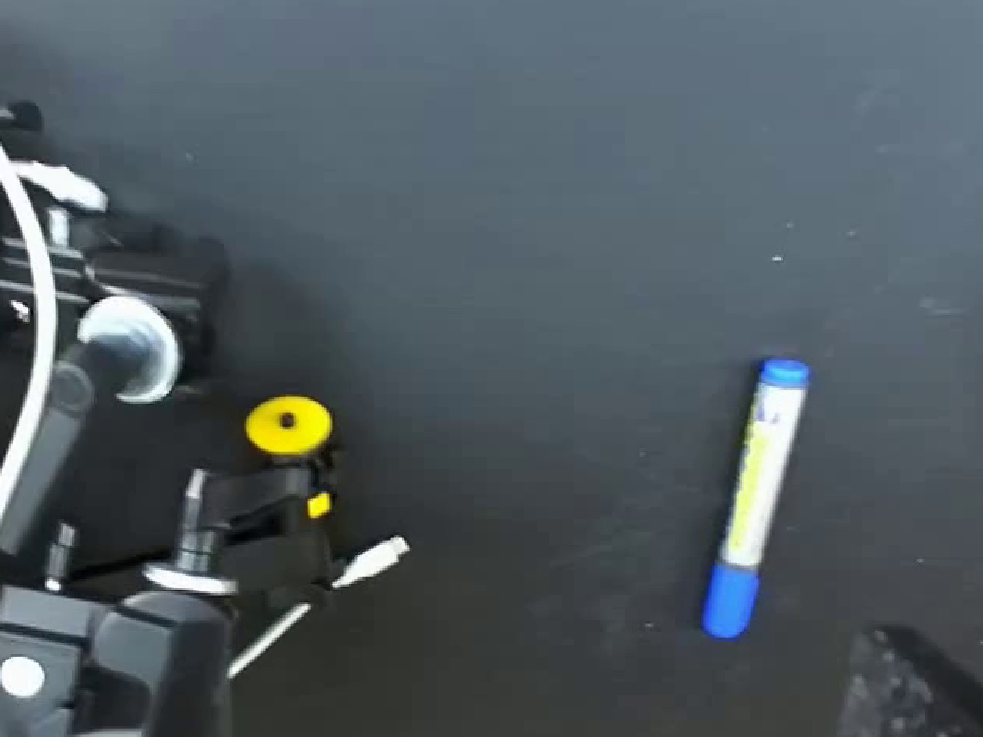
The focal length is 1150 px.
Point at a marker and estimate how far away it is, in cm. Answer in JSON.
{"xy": [786, 377], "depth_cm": 46.5}
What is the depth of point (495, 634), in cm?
55.0
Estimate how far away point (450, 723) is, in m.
0.58
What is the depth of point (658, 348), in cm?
48.0
